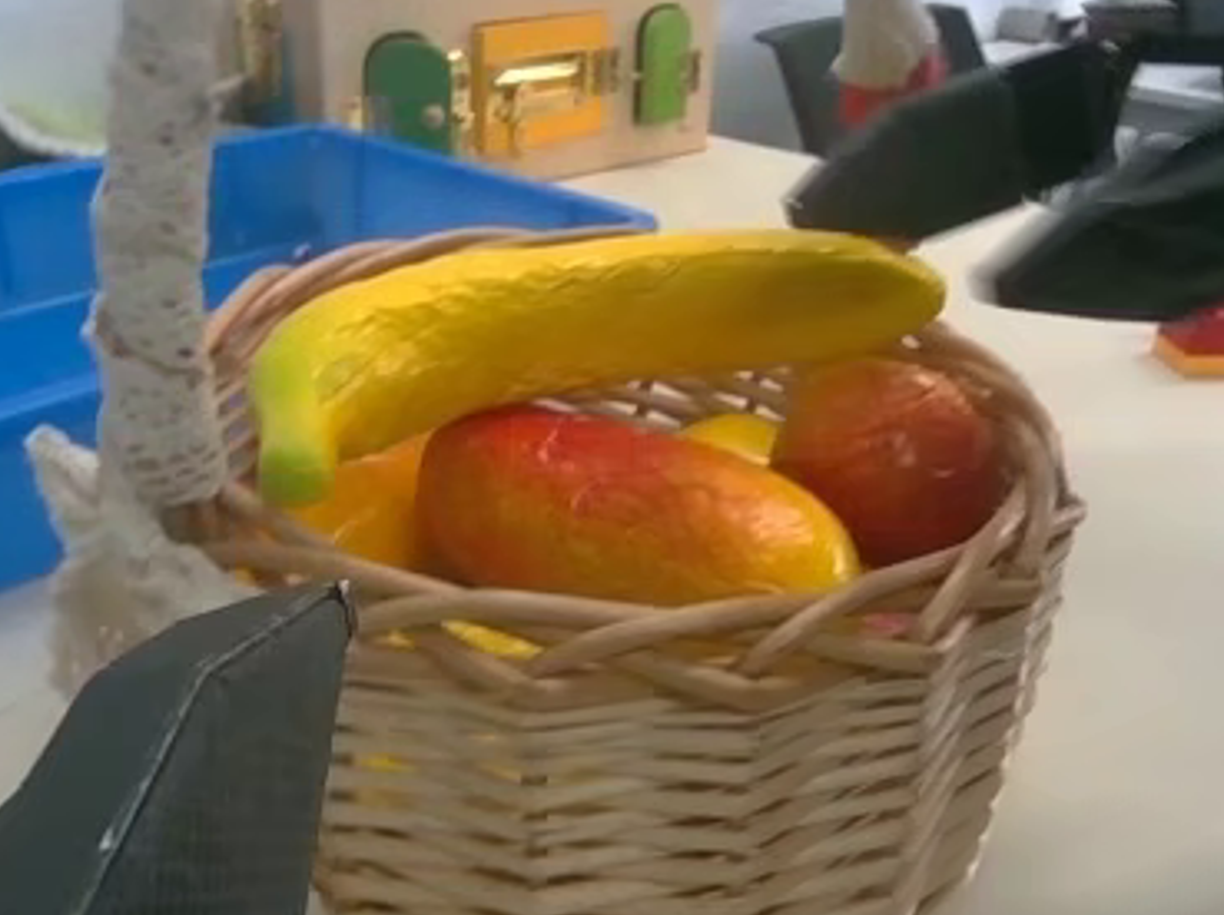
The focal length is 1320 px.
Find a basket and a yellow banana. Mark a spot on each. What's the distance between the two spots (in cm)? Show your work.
Basket: pixel (635, 837), depth ≈ 20.8 cm
Yellow banana: pixel (393, 356), depth ≈ 24.9 cm
Offset in the image plane ≈ 9.4 cm
Depth offset = 24.9 - 20.8 = 4.1 cm
Straight-line distance = √(offset in the image plane² + depth offset²) = √(9.4² + 4.1²) = 10.3 cm
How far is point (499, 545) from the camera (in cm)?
25.6
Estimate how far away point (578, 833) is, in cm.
20.8
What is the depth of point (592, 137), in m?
0.811
